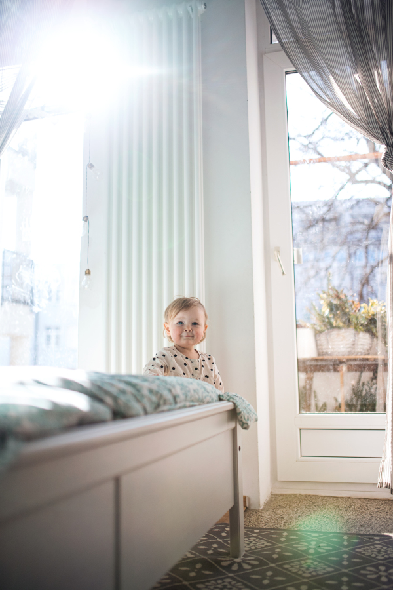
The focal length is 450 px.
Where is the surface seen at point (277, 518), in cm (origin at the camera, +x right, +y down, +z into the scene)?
(29, 81, 162)

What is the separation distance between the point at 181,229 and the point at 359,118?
85cm

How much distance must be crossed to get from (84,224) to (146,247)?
36 cm

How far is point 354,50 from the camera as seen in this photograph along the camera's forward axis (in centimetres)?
181

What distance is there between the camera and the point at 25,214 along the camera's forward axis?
2.37 m

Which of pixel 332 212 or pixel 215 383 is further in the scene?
pixel 332 212

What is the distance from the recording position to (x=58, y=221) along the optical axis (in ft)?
7.69

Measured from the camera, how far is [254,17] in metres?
2.20

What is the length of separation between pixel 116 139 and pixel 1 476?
192 centimetres

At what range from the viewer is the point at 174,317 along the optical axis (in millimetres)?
1771

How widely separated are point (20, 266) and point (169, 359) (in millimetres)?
1080

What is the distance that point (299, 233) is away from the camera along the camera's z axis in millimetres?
2139

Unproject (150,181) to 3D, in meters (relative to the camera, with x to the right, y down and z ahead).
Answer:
(-0.21, -0.52, 2.06)

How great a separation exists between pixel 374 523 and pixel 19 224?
2.09 metres

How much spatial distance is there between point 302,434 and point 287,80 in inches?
67.0

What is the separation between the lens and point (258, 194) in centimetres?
207

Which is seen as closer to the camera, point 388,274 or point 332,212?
point 388,274

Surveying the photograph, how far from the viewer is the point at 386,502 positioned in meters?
1.80

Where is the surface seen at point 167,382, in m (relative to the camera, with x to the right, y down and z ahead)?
(-0.06, 0.17, 0.87)

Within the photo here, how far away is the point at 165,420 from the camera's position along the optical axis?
75cm
